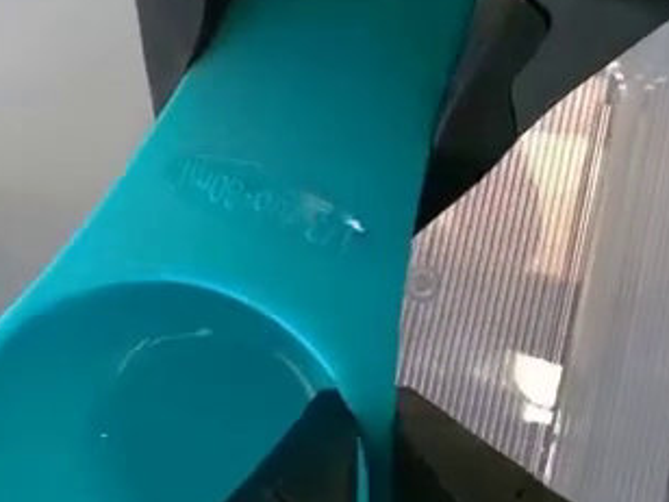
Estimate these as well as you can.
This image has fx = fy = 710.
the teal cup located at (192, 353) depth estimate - 11.3 cm
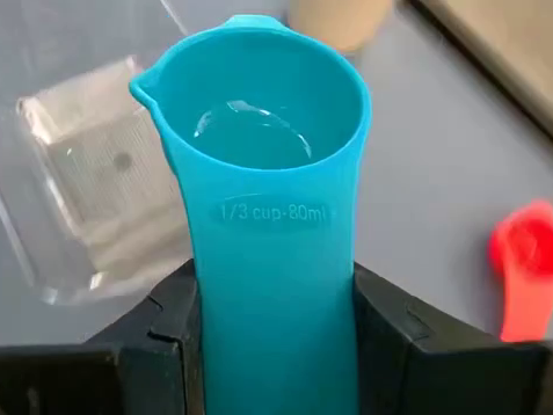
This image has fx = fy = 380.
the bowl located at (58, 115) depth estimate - 34.4 cm
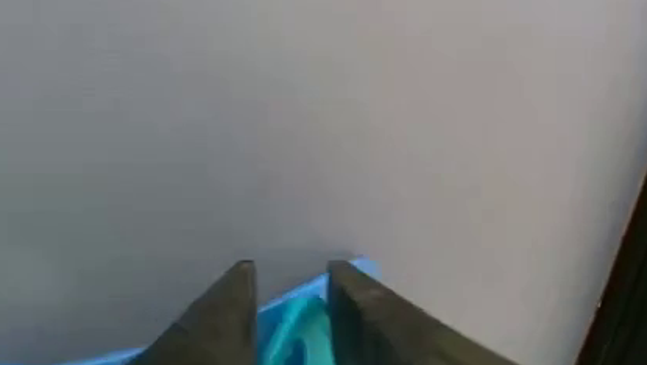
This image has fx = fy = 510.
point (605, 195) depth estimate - 17.1 cm
